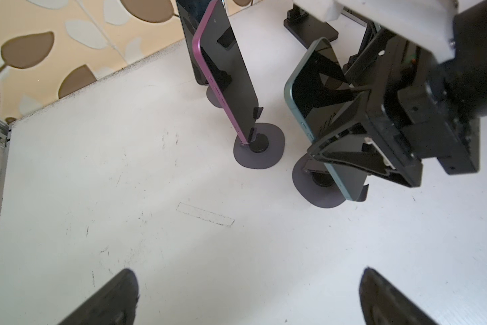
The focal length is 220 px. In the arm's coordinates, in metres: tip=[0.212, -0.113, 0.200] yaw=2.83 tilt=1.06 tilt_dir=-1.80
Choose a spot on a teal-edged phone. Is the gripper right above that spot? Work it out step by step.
Teal-edged phone: at (307, 92)
Where the gripper would land: (273, 302)
Offset right in the picture ≈ 0.045 m
Offset up in the picture ≈ 0.128 m
Picture right, in the arm's axes = (cos(yaw), sin(yaw)) = (cos(2.83), sin(2.83)) = (-0.952, 0.307)
Picture up, in the arm's axes = (-sin(yaw), cos(yaw)) = (-0.307, -0.952)
Move = offset right × picture right + offset up × picture up = 0.045 × (-0.952, 0.307) + 0.128 × (-0.307, -0.952) = (-0.082, -0.108) m
New position = tip + move = (0.212, -0.113) + (-0.082, -0.108) = (0.130, -0.221) m
Length of the move = √((-0.082)² + (-0.108)²) = 0.136 m
Lined up (within 0.02 m)? 0.136 ≥ 0.02, so no
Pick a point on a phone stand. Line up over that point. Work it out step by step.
Phone stand: at (311, 193)
Where the gripper would land: (273, 302)
Offset right in the picture ≈ 0.060 m
Offset up in the picture ≈ 0.119 m
Picture right, in the arm's axes = (cos(yaw), sin(yaw)) = (cos(2.83), sin(2.83)) = (-0.952, 0.307)
Picture up, in the arm's axes = (-sin(yaw), cos(yaw)) = (-0.307, -0.952)
Move = offset right × picture right + offset up × picture up = 0.060 × (-0.952, 0.307) + 0.119 × (-0.307, -0.952) = (-0.094, -0.095) m
New position = tip + move = (0.212, -0.113) + (-0.094, -0.095) = (0.118, -0.208) m
Length of the move = √((-0.094)² + (-0.095)²) = 0.134 m
Lined up before moving (within 0.02 m)? 0.134 ≥ 0.02, so no
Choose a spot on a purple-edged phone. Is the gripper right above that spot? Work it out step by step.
Purple-edged phone: at (227, 68)
Where the gripper would land: (273, 302)
Offset right in the picture ≈ -0.027 m
Offset up in the picture ≈ 0.191 m
Picture right, in the arm's axes = (cos(yaw), sin(yaw)) = (cos(2.83), sin(2.83)) = (-0.952, 0.307)
Picture up, in the arm's axes = (-sin(yaw), cos(yaw)) = (-0.307, -0.952)
Move = offset right × picture right + offset up × picture up = -0.027 × (-0.952, 0.307) + 0.191 × (-0.307, -0.952) = (-0.033, -0.190) m
New position = tip + move = (0.212, -0.113) + (-0.033, -0.190) = (0.179, -0.303) m
Length of the move = √((-0.033)² + (-0.190)²) = 0.193 m
Lined up (within 0.02 m)? 0.193 ≥ 0.02, so no
